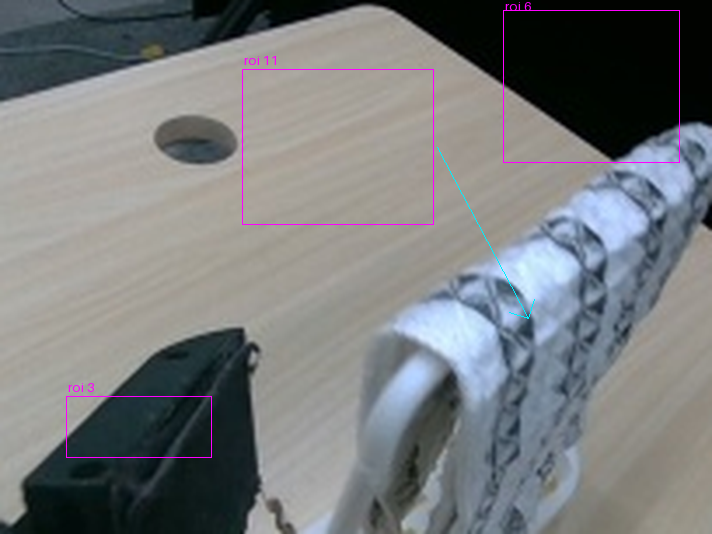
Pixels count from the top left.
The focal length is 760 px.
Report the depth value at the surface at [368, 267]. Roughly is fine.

It's roughly 44 cm from the lens.

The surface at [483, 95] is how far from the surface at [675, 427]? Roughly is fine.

Close to 31 cm.

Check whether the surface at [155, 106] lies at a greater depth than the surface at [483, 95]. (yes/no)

no

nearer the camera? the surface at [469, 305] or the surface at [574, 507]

Should be the surface at [469, 305].

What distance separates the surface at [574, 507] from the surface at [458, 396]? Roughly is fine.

Looks like 23 cm.

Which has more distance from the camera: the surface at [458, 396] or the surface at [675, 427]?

The surface at [675, 427] is deeper.

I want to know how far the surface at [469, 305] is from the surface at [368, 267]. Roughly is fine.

It comes to 29 cm.

